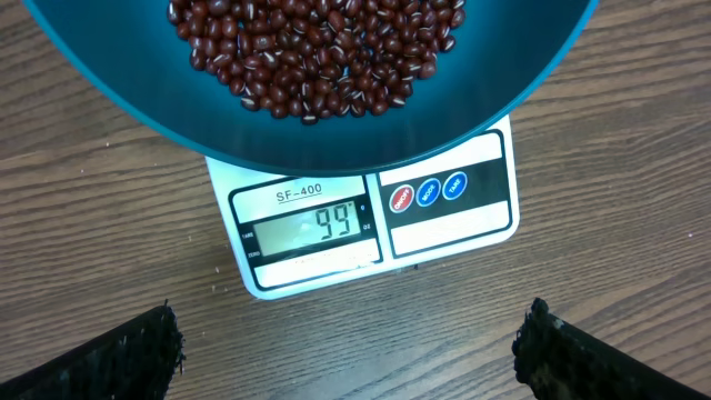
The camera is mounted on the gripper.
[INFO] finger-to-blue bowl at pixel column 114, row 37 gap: 114 mm
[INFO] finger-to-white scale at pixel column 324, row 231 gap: 95 mm
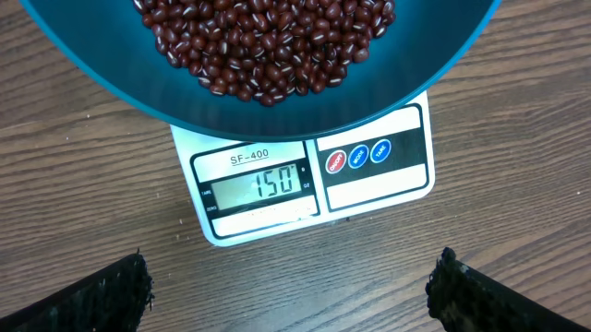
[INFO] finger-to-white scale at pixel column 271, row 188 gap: 93 mm
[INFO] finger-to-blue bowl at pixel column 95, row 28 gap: 113 mm
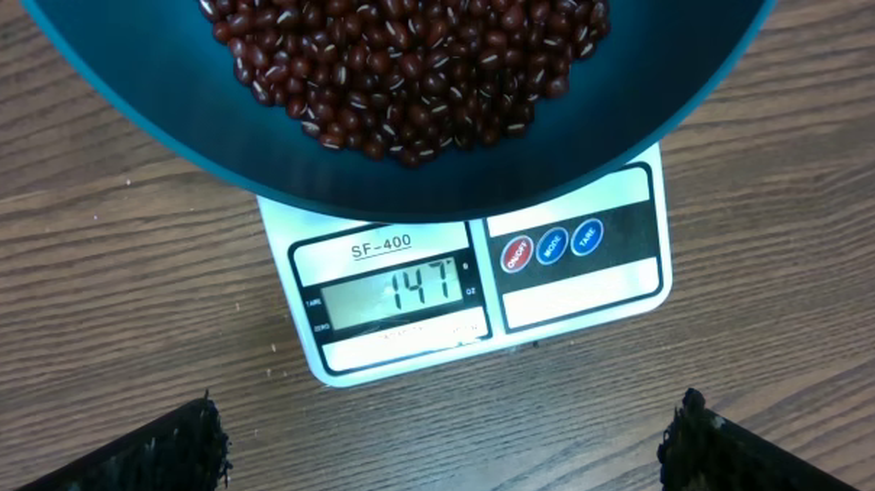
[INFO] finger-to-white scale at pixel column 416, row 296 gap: 93 mm
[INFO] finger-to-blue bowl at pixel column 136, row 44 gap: 112 mm
